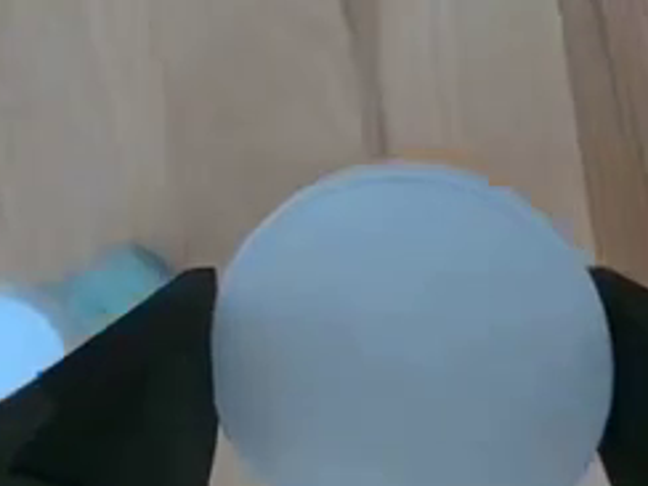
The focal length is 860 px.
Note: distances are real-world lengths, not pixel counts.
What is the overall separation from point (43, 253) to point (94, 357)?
14.3 centimetres

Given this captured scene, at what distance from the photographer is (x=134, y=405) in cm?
7.3

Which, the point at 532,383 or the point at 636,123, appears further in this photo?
the point at 636,123

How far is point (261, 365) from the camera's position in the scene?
101 millimetres

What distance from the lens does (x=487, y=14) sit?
19.0 cm

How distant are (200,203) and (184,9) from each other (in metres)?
0.05

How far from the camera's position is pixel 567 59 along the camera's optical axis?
0.19 m

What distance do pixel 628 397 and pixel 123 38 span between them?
15.3cm

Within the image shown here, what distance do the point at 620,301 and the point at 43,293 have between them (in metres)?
0.11

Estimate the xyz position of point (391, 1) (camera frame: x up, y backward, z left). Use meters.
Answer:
(0.055, -0.193, -0.015)

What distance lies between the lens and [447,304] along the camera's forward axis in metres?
0.10

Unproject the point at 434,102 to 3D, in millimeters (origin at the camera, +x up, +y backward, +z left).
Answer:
(32, -195, -25)

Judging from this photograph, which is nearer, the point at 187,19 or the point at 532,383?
the point at 532,383

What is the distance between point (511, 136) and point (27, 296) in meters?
0.11

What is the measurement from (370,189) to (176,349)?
1.15 inches

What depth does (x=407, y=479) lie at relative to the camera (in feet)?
0.33

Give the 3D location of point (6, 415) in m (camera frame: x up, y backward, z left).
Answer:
(-0.014, -0.070, 0.025)

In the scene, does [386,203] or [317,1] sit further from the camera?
[317,1]

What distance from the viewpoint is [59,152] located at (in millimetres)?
211

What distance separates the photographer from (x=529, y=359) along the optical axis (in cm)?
9.8

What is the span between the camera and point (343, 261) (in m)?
0.10
